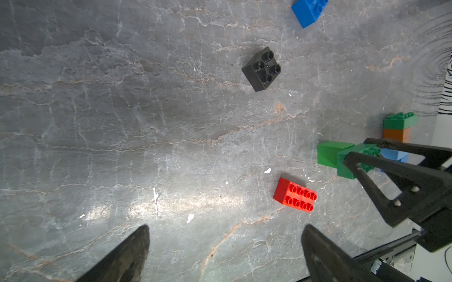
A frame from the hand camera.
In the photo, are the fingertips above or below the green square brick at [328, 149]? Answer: The fingertips appear below the green square brick at [328, 149] in the photo.
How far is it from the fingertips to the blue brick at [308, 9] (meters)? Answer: 0.251 meters from the fingertips.
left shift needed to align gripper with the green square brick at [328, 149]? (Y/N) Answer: N
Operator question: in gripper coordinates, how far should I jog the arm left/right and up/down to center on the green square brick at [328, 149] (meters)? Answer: Move 0.159 meters right and 0.029 meters down.
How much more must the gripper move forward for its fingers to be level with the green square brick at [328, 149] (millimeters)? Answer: 147 millimeters forward.
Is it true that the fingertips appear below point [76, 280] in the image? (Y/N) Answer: N.
